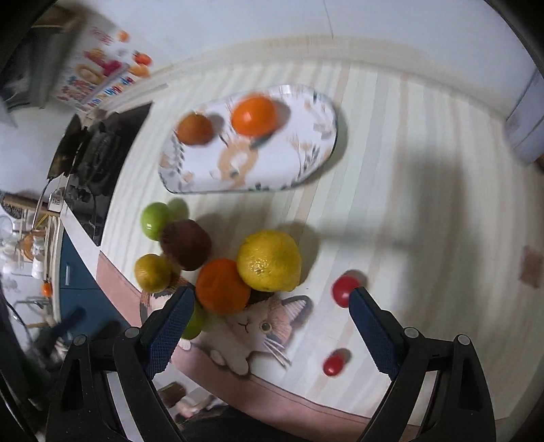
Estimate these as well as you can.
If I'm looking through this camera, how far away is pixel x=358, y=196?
Looks like 20.8 cm.
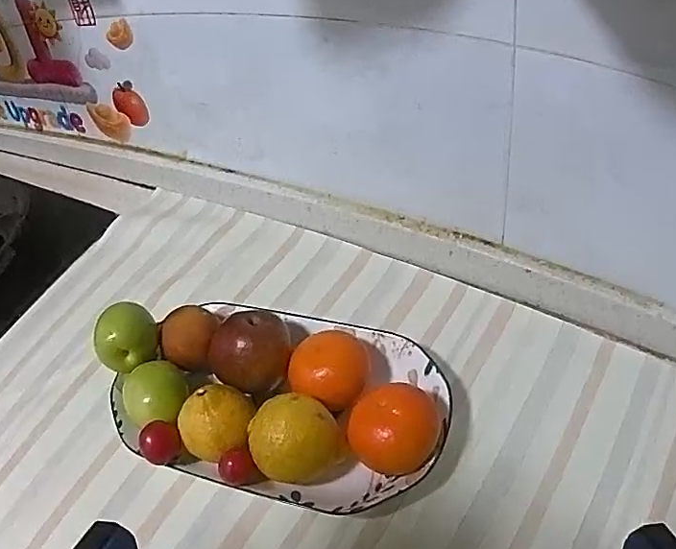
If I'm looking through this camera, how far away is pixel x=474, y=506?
Looks like 36.8 cm.
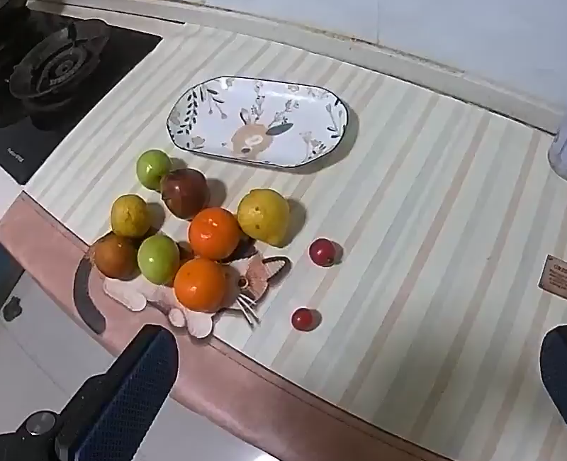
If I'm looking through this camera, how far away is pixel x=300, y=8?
Looks like 63.7 cm.
